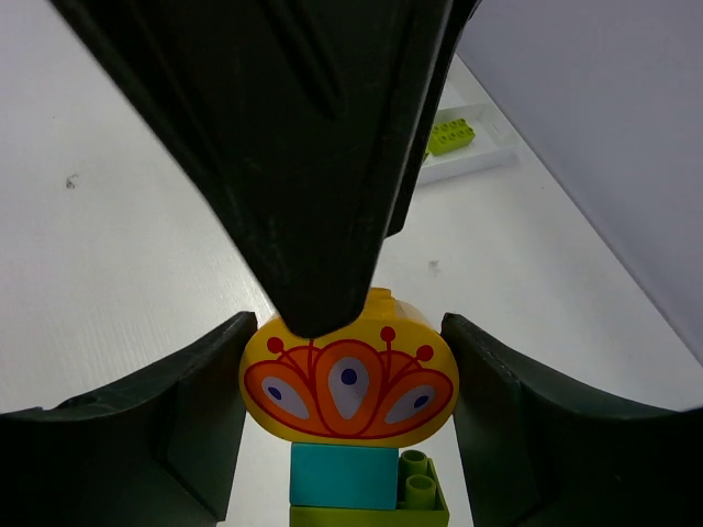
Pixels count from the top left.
Prompt: Between the spot at 101,273 and the spot at 308,172, which is at greater depth?
Response: the spot at 101,273

Prompt: Can you tell me whether the spot at 368,201 or the spot at 367,472 is closer to the camera?
Response: the spot at 368,201

Prompt: Does the spot at 95,89 lie beyond 1000 mm of the camera?
Response: no

Prompt: How far does the camera sit from the spot at 532,468?
Response: 73 mm

Prompt: Give me the range from the camera to the spot at 216,183.
Response: 63 mm

Prompt: Find the distance between the spot at 367,472 and the spot at 368,201.
Response: 92 mm

